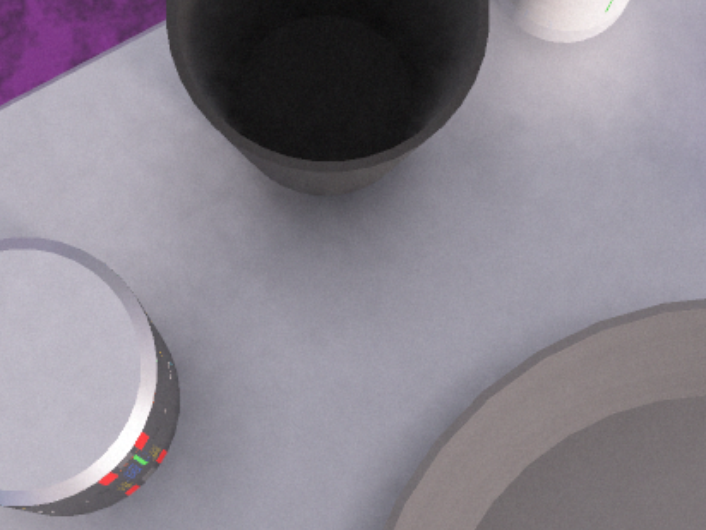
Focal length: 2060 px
Query: What's the range from the camera to the cup @ (328, 21)? I need it in inches. Round it.
Result: 27
Query: Camera-to-surface at (636, 96) range? I need it in inches. Round it.
Result: 27
Query: What is the Euclidean distance between the surface at (0, 304) and the cup @ (328, 21)? I need it in inches. Round it.
Result: 7
Query: Estimate, in the real 3D scene, the distance from the surface at (101, 66) to the surface at (17, 491). I need it in inches. Round it.
Result: 7
Query: In this picture, how far from the camera is the surface at (101, 66)? I need it in inches. Round it.
Result: 27
Query: Which is nearest the camera out of the surface at (0, 304) and the surface at (645, 115)?
Result: surface at (0, 304)
